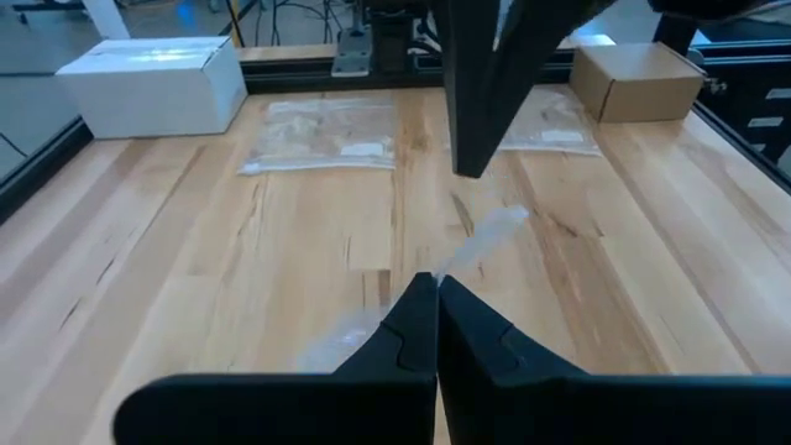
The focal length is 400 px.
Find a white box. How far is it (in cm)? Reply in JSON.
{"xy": [155, 87], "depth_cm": 42.7}
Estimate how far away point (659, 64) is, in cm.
45.4
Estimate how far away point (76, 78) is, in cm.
41.8
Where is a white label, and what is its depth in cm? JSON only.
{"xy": [759, 122], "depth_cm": 56.5}
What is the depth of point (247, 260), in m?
0.324
